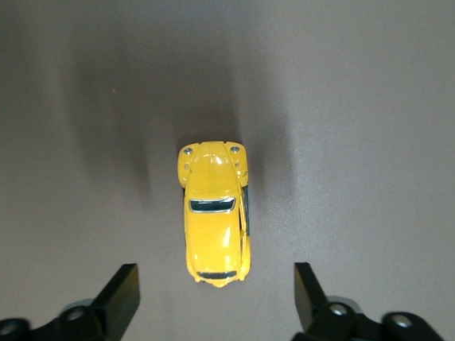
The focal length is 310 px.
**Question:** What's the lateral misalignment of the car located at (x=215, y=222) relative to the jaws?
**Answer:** Left: 0.2 centimeters.

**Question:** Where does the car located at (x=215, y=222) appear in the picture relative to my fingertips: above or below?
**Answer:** Above.

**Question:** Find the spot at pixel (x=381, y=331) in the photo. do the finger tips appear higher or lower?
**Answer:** Higher.

